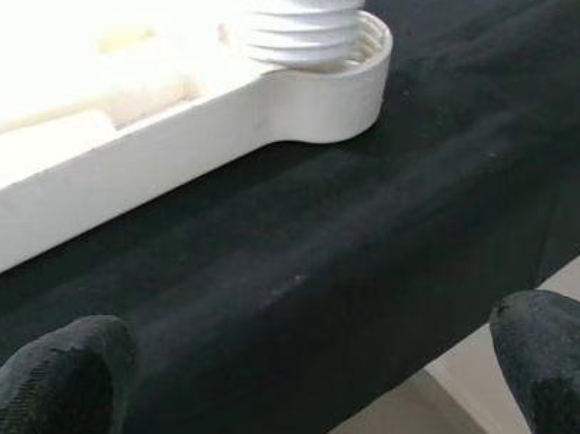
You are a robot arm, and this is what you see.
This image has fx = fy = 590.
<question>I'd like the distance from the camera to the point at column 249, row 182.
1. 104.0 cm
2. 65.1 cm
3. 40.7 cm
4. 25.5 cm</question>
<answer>4</answer>
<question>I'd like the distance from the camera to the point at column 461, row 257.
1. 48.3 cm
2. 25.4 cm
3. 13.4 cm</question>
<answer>2</answer>
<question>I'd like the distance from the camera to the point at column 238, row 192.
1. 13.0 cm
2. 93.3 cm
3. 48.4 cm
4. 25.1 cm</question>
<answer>4</answer>
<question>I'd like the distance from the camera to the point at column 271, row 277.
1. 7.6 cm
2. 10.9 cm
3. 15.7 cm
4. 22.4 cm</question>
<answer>4</answer>
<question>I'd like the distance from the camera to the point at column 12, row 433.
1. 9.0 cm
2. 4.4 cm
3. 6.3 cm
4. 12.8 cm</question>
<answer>3</answer>
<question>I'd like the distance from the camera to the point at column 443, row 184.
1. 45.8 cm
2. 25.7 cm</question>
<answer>2</answer>
